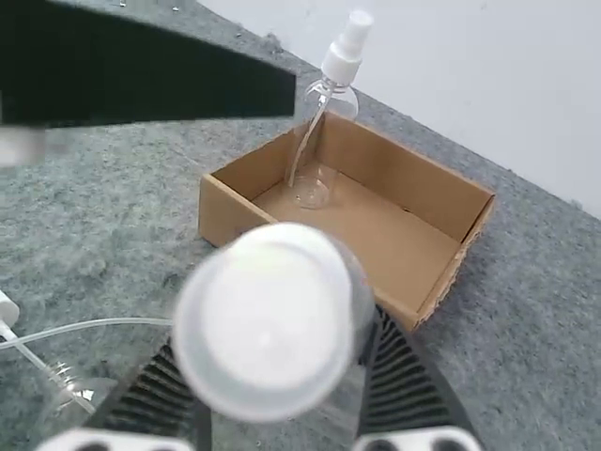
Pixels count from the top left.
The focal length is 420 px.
(1) Estimate the distance from the camera to the surface at [579, 282]. Measure in cm. No need to be exact.
Solution: It's roughly 35 centimeters from the lens.
(2) Estimate depth: the surface at [236, 310]. Measure in cm. No need to be exact.
Solution: Its depth is about 8 centimeters.
(3) Checking: how far is the surface at [483, 269] from my camera right now, in cm? No need to be exact.
Solution: The surface at [483, 269] sits about 33 centimeters away.
(4) Please compute the straight-line distance between the surface at [347, 154] and the surface at [238, 141]. Measure in cm. No need to be exact.
Solution: Roughly 10 centimeters in a straight line.
(5) What is the range offset of the surface at [357, 76] behind the surface at [347, 154], in cm? No need to be exact.
Solution: Approximately 13 centimeters.
(6) How far does the camera sit from the surface at [517, 178], in cm? No need to be exact.
Solution: It's about 45 centimeters away.
(7) Along the viewing direction, how far away is the surface at [238, 141], in cm? No need to be exact.
Solution: Approximately 38 centimeters.
